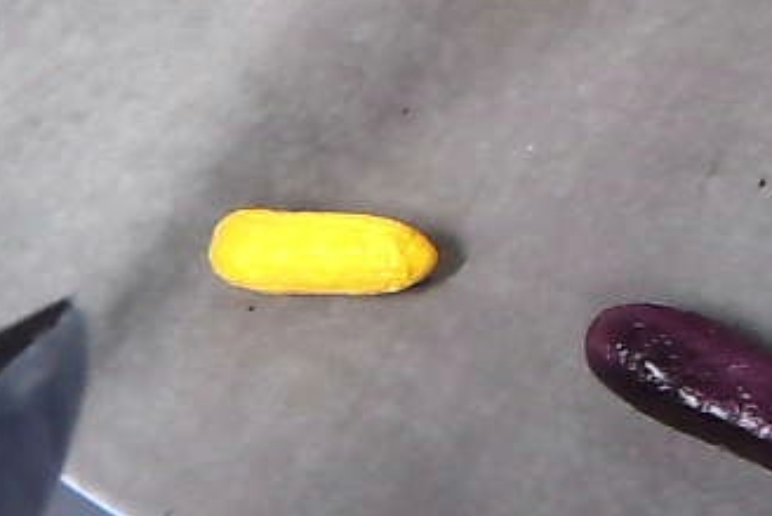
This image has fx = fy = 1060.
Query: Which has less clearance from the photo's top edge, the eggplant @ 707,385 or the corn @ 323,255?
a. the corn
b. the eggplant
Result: a. the corn
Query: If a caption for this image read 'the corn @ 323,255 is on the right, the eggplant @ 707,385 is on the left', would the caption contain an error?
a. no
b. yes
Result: b. yes
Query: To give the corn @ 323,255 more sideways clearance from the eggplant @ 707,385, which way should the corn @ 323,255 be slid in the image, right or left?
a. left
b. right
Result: a. left
